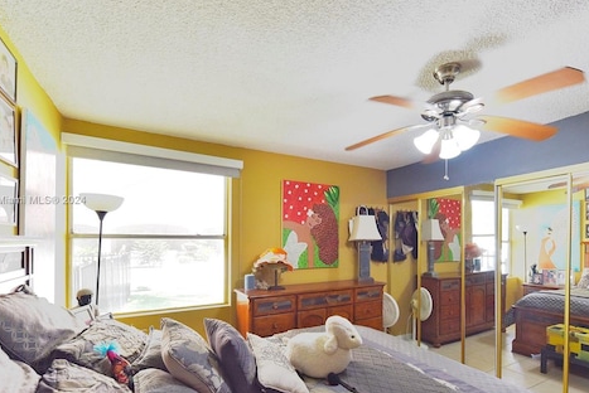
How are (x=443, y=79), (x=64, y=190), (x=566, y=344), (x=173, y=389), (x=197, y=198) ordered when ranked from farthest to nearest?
(x=197, y=198), (x=64, y=190), (x=566, y=344), (x=443, y=79), (x=173, y=389)

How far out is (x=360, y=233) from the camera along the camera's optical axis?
12.8 feet

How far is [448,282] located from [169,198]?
312 centimetres

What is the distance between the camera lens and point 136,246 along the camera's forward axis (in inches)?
127

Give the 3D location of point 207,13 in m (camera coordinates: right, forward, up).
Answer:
(-0.36, 1.50, 0.79)

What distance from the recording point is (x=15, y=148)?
1.85 meters

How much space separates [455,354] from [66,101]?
13.9 feet

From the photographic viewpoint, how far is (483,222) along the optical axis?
3167 millimetres

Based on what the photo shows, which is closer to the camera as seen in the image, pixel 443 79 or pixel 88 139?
pixel 443 79

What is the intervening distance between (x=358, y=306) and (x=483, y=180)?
1.83 meters

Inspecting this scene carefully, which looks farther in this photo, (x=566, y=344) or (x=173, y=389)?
(x=566, y=344)

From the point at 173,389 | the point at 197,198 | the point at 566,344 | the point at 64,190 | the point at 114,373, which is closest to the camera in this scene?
the point at 173,389

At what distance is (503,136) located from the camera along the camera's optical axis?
2985 millimetres

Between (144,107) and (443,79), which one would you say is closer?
(443,79)

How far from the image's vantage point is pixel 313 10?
4.68 ft

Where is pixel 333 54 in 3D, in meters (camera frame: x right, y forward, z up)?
(0.21, 1.75, 0.74)

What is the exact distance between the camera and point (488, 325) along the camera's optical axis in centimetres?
311

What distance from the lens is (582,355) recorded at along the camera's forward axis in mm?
2318

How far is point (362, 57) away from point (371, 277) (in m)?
2.88

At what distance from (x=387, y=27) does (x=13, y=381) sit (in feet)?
5.94

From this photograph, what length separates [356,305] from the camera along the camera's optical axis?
3.53 meters

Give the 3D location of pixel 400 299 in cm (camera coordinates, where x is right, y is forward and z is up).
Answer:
(140, 423, -134)

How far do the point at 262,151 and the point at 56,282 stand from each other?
2.11 m
